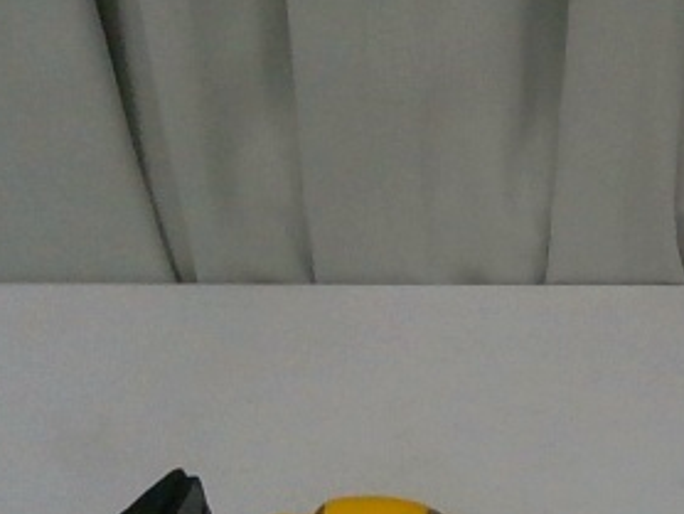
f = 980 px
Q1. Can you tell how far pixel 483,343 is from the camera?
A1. 22.5 inches

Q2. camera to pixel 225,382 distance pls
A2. 22.1 inches

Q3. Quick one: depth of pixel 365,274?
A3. 24.7 inches

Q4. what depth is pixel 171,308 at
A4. 25.0 inches

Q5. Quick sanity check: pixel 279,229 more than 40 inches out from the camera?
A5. no

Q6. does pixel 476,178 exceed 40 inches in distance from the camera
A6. no

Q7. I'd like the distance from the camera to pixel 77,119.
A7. 23.1 inches

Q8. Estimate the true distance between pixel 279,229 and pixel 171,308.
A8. 3.3 inches

